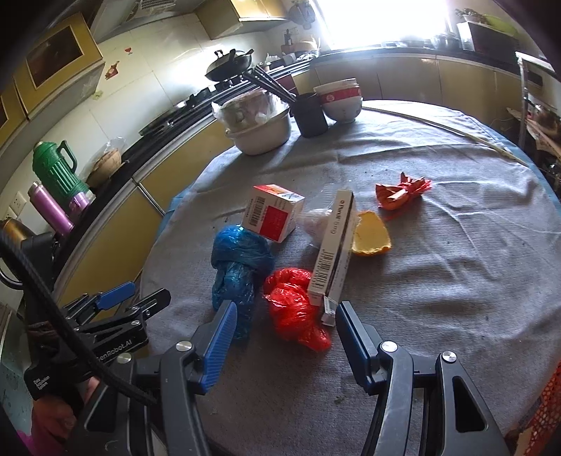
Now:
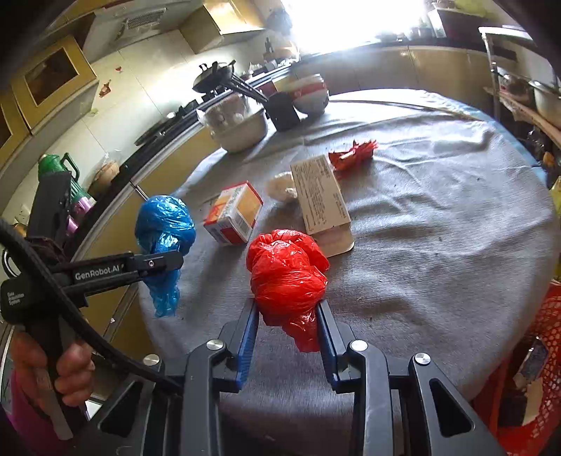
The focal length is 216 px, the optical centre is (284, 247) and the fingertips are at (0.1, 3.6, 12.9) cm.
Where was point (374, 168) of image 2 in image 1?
[425, 213]
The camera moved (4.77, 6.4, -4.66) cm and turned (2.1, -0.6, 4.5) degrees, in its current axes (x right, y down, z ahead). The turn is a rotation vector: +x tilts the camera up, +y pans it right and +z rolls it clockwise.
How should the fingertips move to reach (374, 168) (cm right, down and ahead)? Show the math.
Same point in image 1: (425, 213)
Lens distortion: too large to triangulate
Estimated depth ≈ 27.4 cm
Right of the camera ≈ 12.9 cm
Down from the camera ≈ -11.3 cm
From the fingertips = (right, down, depth) - fingertips = (12.9, -11.3, 27.4) - (0.1, 3.6, 12.9) = (12.8, -14.9, 14.5) cm
Would closing now pinch that exact spot? no
